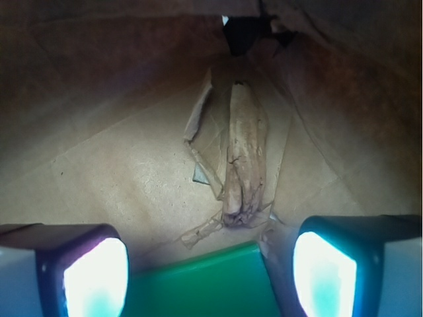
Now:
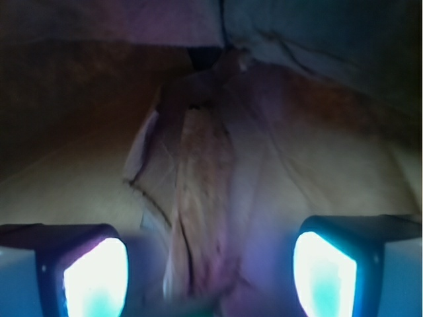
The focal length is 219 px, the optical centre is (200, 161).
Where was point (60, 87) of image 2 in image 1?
[123, 70]
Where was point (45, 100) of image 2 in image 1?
[111, 81]
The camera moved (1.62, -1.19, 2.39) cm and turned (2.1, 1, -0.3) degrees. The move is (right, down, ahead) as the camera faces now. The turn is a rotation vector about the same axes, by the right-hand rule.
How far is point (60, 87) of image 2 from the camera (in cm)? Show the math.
Same point in image 1: (123, 70)
Lens distortion: too large to triangulate
Estimated depth ≈ 8.4 cm
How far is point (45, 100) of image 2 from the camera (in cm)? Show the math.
Same point in image 1: (111, 81)
Lens distortion: too large to triangulate
Estimated depth ≈ 8.3 cm
